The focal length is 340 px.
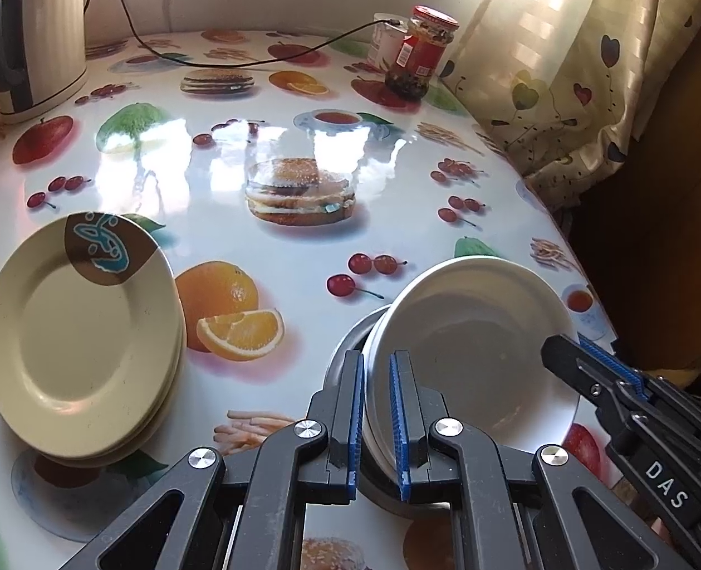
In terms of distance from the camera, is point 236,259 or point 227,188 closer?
point 236,259

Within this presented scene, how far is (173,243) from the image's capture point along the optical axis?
0.727ft

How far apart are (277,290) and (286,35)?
0.502 metres

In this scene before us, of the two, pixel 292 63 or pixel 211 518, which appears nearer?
pixel 211 518

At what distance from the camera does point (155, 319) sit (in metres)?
0.162

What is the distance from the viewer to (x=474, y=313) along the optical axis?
0.151 m

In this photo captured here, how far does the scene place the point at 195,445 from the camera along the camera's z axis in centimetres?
16.3

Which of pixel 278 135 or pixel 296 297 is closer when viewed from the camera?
pixel 296 297

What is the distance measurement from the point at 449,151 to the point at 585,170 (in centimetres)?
35.5

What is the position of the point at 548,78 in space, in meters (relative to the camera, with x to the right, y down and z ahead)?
(0.334, -0.353, 0.435)

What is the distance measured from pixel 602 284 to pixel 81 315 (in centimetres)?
114.3

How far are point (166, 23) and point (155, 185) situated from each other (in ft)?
1.360

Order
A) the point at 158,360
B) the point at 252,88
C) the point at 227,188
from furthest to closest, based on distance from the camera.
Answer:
the point at 252,88 → the point at 227,188 → the point at 158,360

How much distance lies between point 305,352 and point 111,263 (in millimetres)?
135

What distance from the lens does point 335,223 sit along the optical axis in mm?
271

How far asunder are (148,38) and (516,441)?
0.684m

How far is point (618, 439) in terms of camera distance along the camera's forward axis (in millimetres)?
83

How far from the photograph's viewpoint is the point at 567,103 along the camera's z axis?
50.1 centimetres

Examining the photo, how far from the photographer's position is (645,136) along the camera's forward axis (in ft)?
2.044

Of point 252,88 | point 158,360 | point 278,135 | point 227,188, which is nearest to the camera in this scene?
point 158,360

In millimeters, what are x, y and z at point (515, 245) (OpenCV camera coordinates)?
(170, -40, 322)

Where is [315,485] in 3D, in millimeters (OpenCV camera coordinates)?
(-8, 44, 66)

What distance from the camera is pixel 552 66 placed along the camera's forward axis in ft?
1.365
